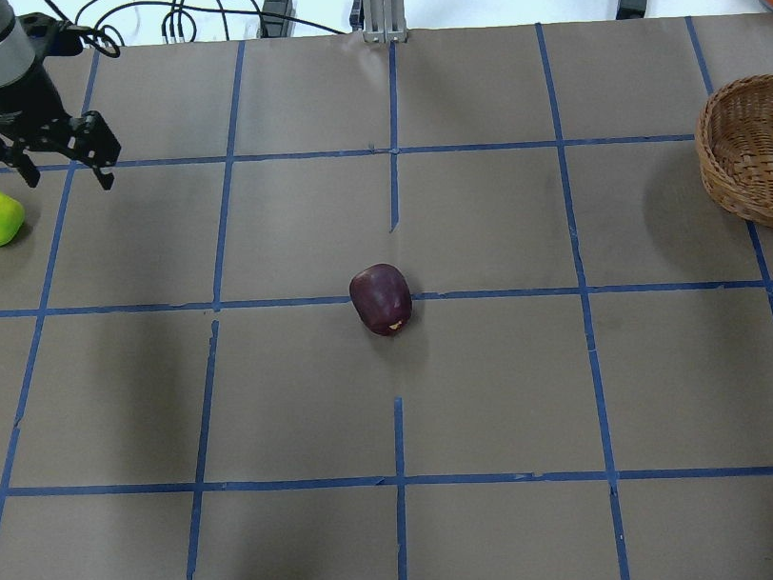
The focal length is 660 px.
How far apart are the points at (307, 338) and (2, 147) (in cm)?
41.3
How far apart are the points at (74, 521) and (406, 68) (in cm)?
78.7
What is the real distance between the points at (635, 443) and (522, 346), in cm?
17.5
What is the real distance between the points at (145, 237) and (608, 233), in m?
0.648
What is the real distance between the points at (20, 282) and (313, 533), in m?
0.541
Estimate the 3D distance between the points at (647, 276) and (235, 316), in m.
0.547
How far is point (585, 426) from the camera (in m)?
0.802
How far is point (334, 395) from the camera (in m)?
0.833
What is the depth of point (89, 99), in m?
1.052
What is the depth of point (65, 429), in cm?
83.3
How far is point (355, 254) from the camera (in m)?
0.913
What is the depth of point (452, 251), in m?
0.906
